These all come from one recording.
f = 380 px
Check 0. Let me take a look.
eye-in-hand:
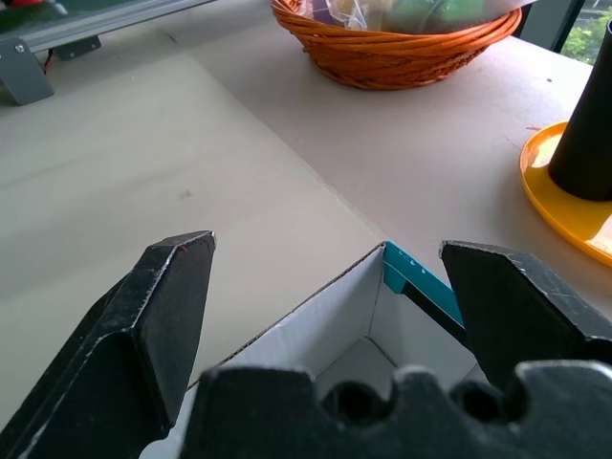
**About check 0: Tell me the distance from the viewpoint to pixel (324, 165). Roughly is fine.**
32 cm

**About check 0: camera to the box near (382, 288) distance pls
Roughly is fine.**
18 cm

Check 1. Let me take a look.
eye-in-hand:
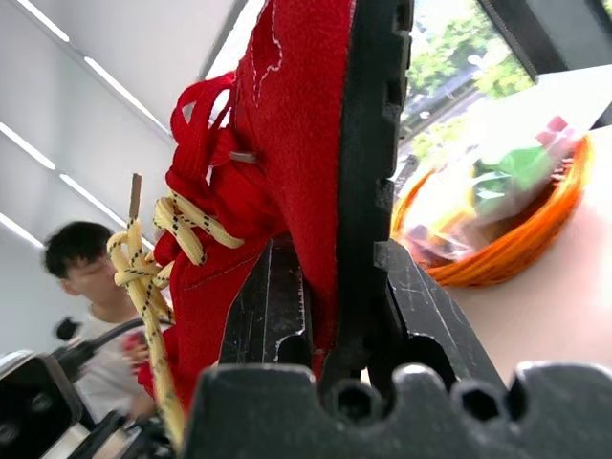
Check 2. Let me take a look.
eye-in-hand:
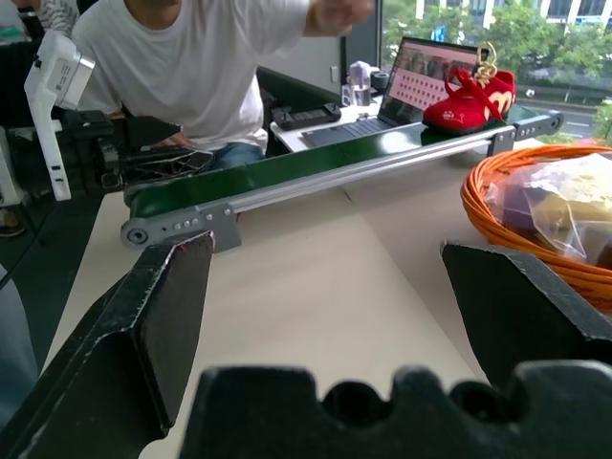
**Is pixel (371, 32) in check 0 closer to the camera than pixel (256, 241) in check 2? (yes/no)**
yes

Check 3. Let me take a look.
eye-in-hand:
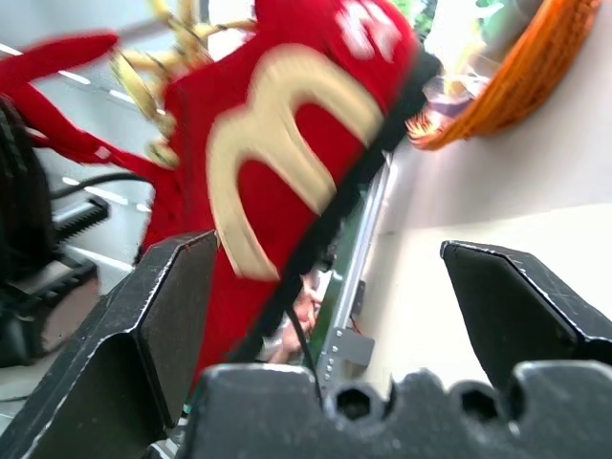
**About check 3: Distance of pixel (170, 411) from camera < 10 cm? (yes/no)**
yes

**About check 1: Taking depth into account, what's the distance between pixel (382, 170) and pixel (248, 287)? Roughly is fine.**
3 cm

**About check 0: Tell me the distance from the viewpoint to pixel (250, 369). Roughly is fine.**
5 cm

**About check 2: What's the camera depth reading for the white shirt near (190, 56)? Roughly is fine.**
81 cm

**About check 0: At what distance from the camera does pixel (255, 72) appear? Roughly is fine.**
43 cm

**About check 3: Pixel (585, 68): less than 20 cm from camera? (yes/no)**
no

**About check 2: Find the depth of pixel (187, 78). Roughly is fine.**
83 cm

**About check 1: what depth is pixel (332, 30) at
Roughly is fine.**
6 cm

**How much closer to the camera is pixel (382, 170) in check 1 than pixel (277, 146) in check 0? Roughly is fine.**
28 cm

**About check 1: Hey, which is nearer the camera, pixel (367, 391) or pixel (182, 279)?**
pixel (367, 391)

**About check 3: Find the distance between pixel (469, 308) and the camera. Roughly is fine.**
9 cm

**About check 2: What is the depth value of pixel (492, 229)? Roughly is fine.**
30 cm

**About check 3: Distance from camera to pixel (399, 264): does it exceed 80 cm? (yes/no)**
no

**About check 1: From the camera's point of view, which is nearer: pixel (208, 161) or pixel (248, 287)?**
pixel (248, 287)

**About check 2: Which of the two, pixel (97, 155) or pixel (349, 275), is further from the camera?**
pixel (349, 275)

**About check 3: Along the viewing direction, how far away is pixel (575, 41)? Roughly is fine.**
24 cm

